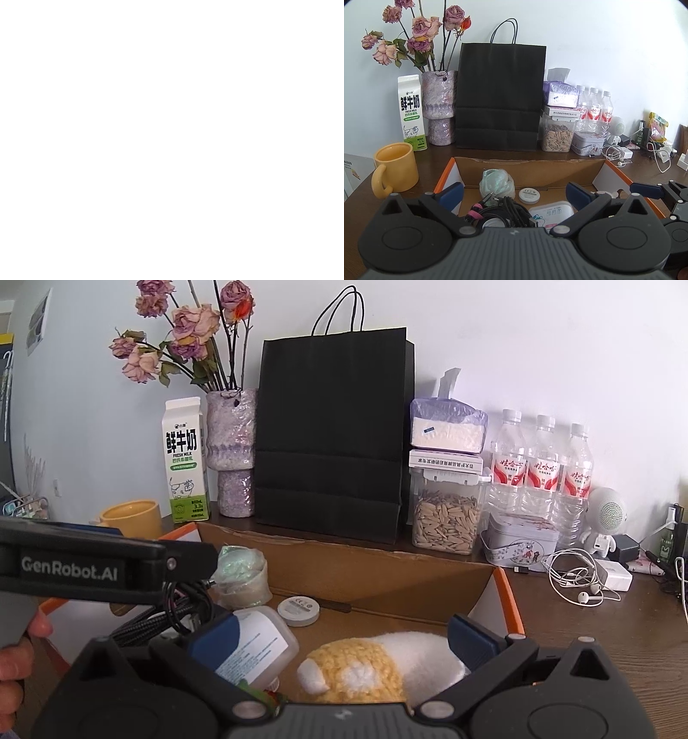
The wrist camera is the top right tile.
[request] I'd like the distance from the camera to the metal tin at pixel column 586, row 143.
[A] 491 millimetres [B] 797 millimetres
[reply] [A]
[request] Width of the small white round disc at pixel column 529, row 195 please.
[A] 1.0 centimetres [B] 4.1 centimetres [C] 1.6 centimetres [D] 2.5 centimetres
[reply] [B]
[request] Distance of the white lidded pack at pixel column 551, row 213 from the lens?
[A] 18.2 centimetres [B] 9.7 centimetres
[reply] [A]
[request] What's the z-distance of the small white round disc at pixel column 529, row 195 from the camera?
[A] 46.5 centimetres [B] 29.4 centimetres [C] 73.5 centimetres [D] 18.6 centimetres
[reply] [B]
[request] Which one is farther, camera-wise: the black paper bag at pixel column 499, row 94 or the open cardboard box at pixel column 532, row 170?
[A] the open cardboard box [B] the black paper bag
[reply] [B]
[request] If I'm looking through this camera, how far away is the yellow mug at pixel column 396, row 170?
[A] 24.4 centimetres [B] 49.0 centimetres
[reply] [A]
